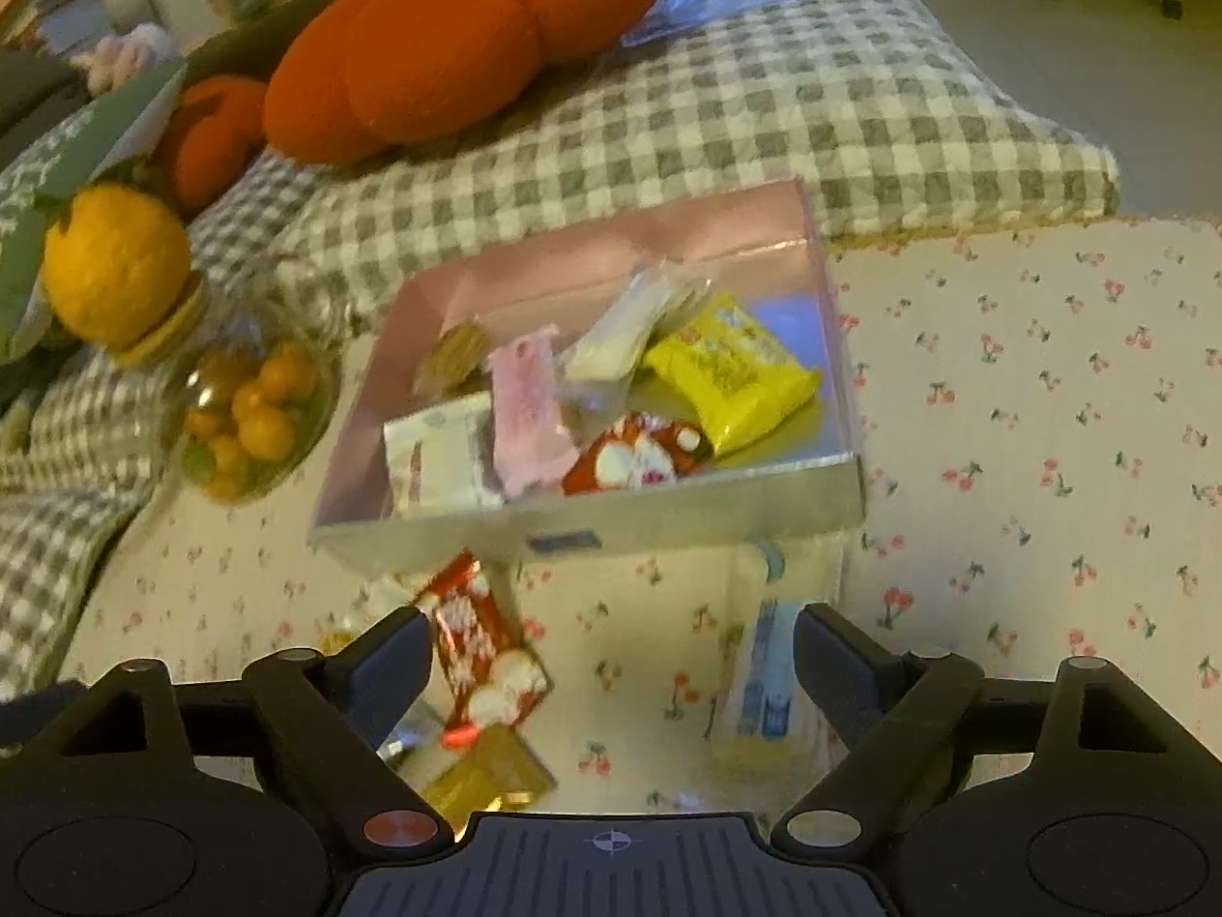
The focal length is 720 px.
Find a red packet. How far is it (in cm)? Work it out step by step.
Position in the image: (496, 677)
Endpoints: (422, 589), (505, 725)
Size in the image = √((505 − 422)² + (725 − 589)²) = 159 px
True size ≈ 6.7 cm
Depth = focal length × true size / size in the image = 720 × 6.7 / 159 = 30.3 cm
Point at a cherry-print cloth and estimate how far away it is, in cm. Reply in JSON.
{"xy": [1124, 445], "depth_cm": 26.1}
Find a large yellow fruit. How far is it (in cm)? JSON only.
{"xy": [120, 257], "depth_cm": 32.8}
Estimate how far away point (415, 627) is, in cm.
11.8
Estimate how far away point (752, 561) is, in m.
0.284
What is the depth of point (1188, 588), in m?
0.213
